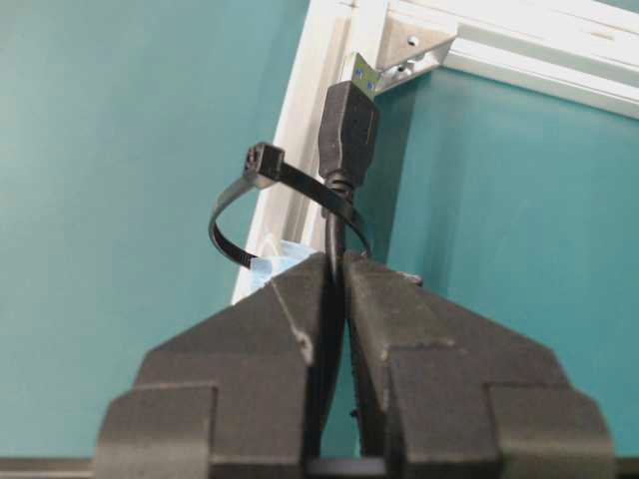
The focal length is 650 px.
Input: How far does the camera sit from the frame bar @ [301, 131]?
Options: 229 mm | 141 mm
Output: 229 mm
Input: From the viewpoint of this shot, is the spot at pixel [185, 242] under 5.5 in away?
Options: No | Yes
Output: No
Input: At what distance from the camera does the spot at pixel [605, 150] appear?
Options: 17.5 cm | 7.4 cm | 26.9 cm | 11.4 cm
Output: 26.9 cm
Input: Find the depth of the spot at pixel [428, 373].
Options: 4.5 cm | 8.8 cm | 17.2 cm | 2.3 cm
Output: 8.8 cm
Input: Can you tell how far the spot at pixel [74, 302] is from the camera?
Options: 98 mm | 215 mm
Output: 215 mm
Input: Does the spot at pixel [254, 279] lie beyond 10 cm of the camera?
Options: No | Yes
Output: Yes
